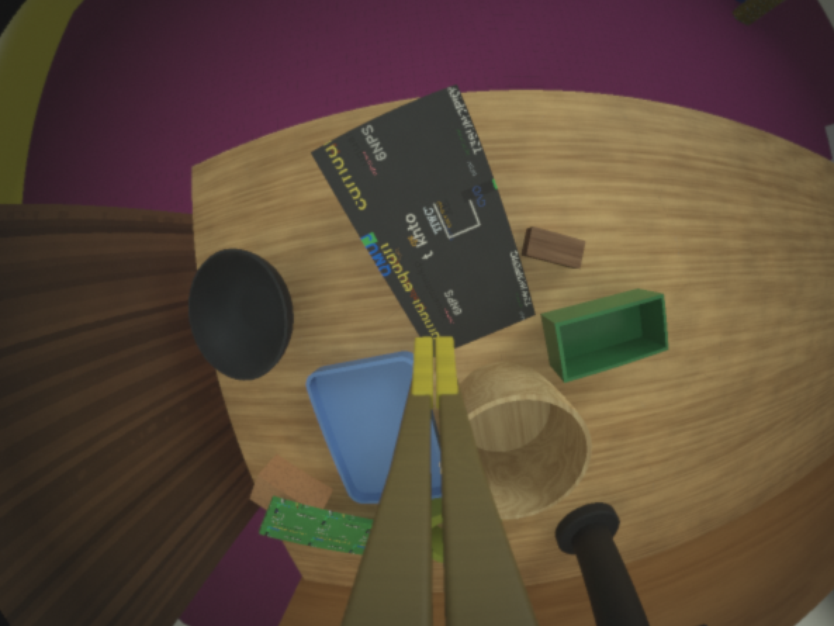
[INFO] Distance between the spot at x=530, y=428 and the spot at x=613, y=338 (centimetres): 12.8
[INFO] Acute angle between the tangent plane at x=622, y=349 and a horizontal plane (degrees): 88
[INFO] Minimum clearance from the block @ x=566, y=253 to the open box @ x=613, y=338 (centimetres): 3.6
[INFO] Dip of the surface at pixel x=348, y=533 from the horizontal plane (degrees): 22
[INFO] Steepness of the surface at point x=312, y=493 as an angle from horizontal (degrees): 90
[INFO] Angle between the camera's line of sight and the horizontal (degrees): 78
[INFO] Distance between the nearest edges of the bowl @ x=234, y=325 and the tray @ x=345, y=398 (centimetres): 3.5
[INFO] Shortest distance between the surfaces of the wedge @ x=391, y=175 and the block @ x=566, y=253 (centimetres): 0.7
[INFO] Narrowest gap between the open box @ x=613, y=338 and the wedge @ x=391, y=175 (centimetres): 0.4
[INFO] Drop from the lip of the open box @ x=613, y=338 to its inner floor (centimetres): 4.6
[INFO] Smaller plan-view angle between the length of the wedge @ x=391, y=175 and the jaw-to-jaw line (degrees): 67
